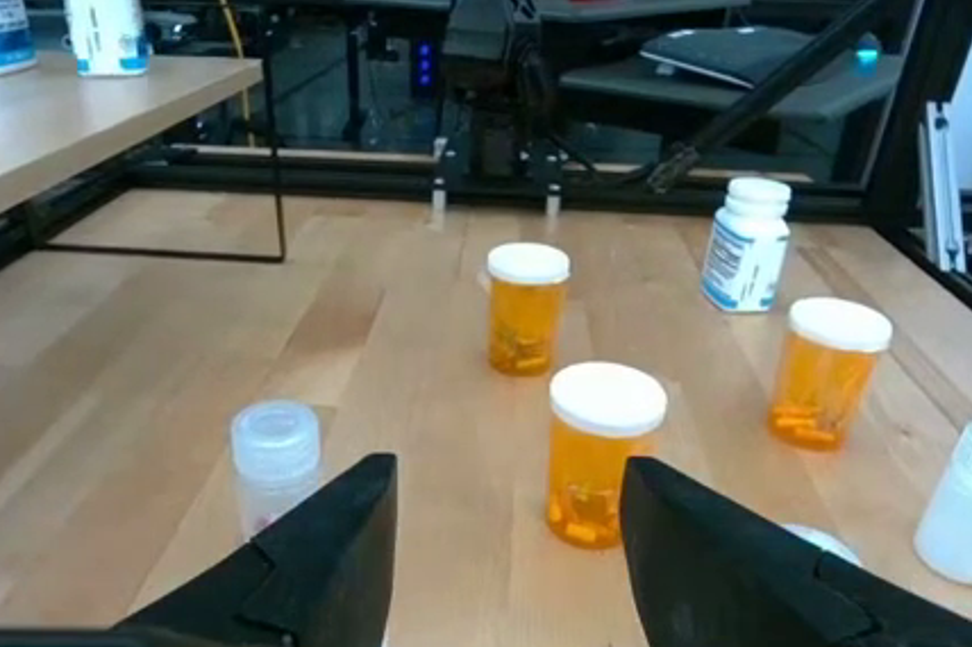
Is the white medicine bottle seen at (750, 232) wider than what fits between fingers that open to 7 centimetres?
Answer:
No
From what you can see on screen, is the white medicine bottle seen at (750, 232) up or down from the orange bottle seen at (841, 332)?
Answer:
Up
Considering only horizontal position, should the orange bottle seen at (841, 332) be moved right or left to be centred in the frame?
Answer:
Left
